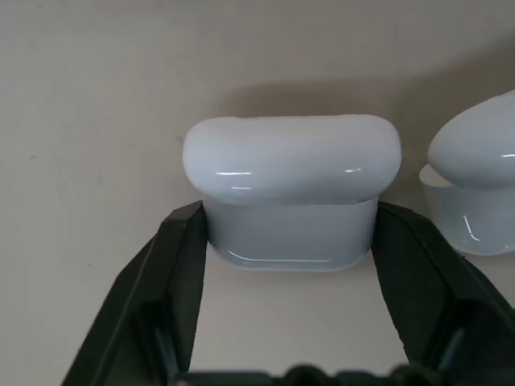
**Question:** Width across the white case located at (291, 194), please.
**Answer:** About 1.7 inches.

